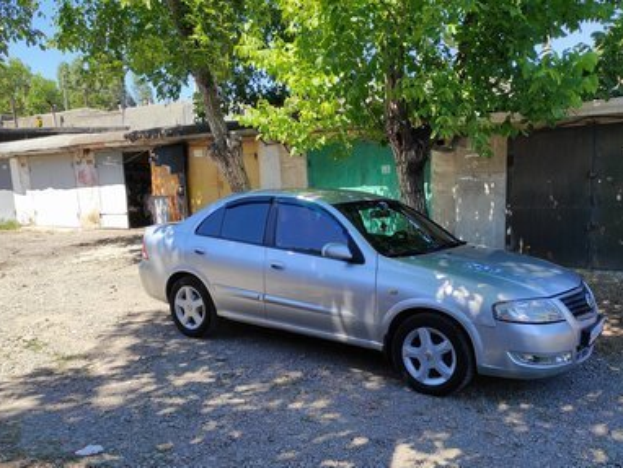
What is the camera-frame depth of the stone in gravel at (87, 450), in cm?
368.9
